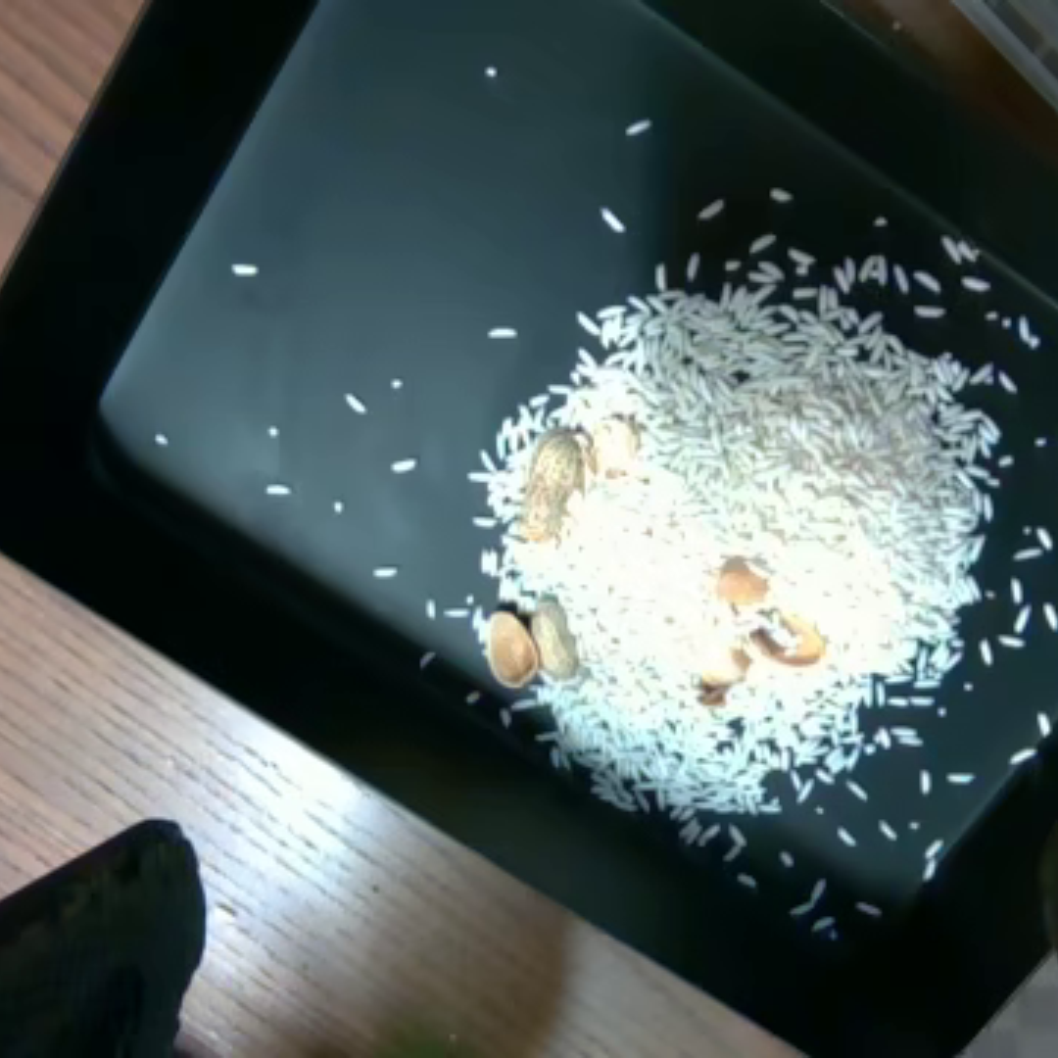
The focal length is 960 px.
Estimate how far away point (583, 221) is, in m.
0.225
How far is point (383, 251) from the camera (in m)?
0.228
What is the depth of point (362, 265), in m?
0.229
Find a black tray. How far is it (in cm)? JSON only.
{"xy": [421, 174], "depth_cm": 22.4}
